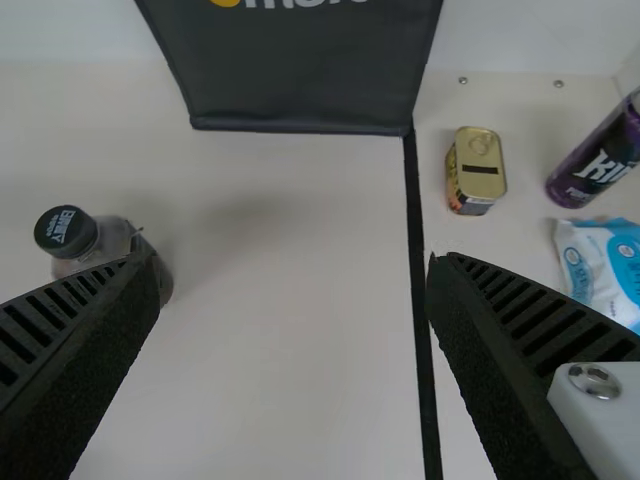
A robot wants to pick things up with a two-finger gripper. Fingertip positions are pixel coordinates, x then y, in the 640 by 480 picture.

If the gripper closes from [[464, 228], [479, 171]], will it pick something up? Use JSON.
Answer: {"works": false, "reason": "finger_hits_object"}

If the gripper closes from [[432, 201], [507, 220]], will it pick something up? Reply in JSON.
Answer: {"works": false, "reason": "slips"}

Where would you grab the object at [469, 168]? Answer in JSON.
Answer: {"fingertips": [[436, 183], [507, 196]]}

